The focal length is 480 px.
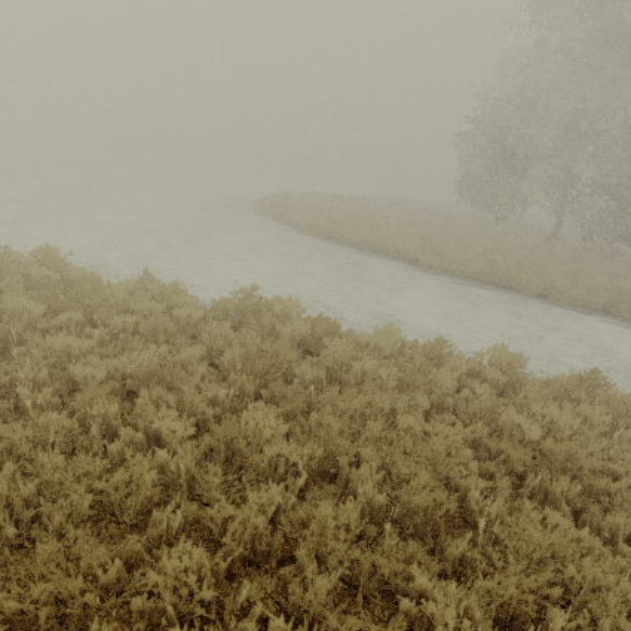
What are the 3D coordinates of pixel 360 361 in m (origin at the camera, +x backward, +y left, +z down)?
(-7.06, -0.62, 0.71)

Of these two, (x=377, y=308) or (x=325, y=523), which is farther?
(x=377, y=308)

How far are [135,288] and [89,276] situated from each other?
1134mm

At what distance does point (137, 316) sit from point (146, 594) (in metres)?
5.10

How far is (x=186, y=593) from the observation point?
2.99 meters

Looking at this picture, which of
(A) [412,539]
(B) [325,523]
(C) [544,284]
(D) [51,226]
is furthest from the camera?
(C) [544,284]

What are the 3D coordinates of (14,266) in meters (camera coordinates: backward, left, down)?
(-8.50, 5.67, -0.91)

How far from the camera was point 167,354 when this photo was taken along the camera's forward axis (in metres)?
5.87

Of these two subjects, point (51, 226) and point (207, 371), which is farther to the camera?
point (51, 226)

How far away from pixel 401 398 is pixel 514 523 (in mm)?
2299

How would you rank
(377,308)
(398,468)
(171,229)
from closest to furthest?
1. (398,468)
2. (377,308)
3. (171,229)

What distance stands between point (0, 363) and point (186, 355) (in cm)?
221

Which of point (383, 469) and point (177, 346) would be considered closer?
point (383, 469)

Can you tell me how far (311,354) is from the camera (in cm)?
807

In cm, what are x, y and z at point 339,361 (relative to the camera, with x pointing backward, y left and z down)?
(-708, -32, 71)

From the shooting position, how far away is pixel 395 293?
13792 millimetres

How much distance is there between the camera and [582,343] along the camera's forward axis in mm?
12168

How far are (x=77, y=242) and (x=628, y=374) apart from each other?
1406 centimetres

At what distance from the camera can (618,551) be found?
455 centimetres

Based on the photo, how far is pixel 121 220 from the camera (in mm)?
17369

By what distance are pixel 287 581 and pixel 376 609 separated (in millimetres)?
708

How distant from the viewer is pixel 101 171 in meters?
32.4

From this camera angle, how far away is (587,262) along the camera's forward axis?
22.0m
